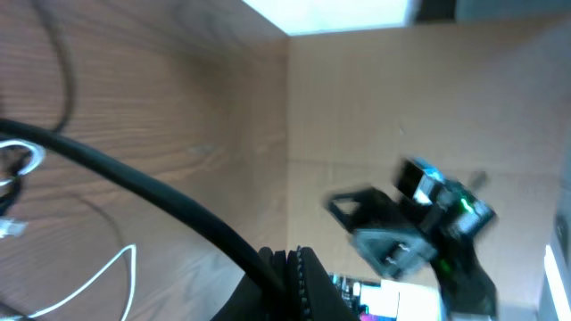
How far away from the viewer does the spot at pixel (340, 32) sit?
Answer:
Looks like 88.0 centimeters.
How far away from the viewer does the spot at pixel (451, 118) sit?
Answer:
Looks like 82.2 centimeters.
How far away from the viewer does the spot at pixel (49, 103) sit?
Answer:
Looks like 27.9 centimeters.
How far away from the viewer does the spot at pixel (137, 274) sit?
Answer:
Looks like 39.8 centimeters.
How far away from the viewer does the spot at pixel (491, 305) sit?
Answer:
Looks like 35.6 centimeters.
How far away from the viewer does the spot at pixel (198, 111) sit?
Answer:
Looks like 50.8 centimeters.
